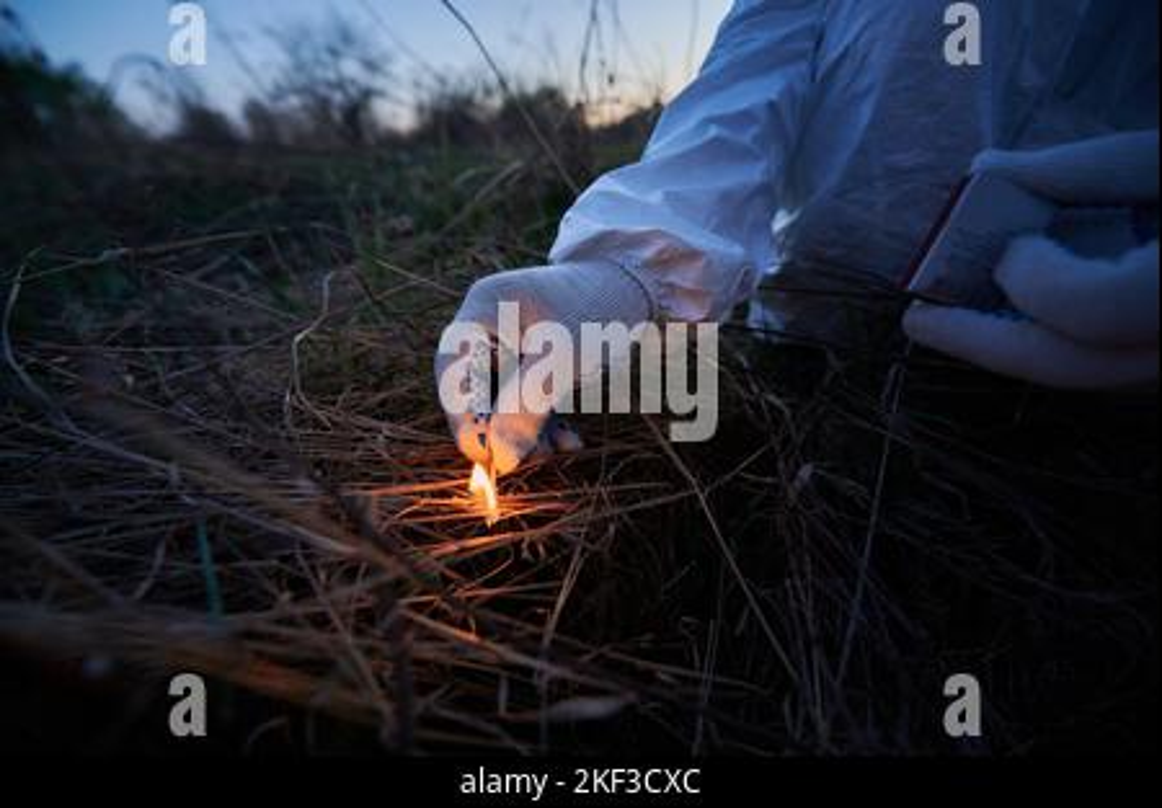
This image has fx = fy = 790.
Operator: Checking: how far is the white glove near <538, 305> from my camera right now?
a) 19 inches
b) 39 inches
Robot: a
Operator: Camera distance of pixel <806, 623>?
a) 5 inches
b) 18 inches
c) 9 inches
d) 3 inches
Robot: b
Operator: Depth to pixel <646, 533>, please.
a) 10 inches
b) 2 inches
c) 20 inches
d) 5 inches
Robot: c
